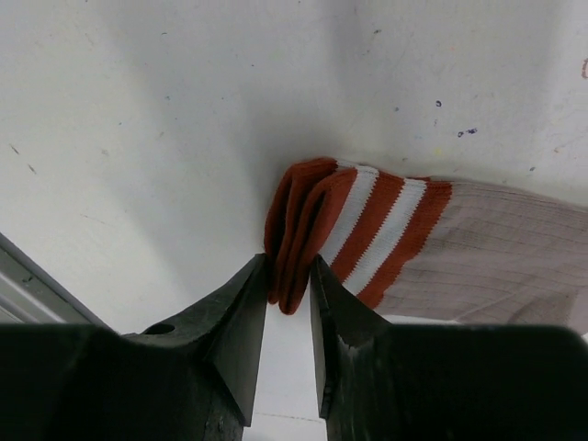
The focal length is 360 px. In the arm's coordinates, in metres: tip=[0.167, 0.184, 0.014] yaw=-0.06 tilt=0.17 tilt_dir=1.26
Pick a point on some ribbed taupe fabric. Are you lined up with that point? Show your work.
Ribbed taupe fabric: pixel (503, 257)
Going straight down, the gripper lands at: (288, 263)
Gap right in the picture ≈ 0.091 m
Gap up in the picture ≈ -0.001 m
Picture right, in the arm's axes = (cos(yaw), sin(yaw)) = (cos(-0.06), sin(-0.06)) = (0.998, -0.060)
Picture up, in the arm's axes = (-sin(yaw), cos(yaw)) = (0.060, 0.998)
Move = gap right · picture right + gap up · picture up = 0.091 · (0.998, -0.060) + (-0.001) · (0.060, 0.998) = (0.091, -0.006) m
New position = tip + move = (0.167, 0.184) + (0.091, -0.006) = (0.258, 0.178) m
Length of the move = √(0.091² + (-0.006)²) = 0.091 m
Lined up (within 0.02 m)? 0.091 ≥ 0.02, so no
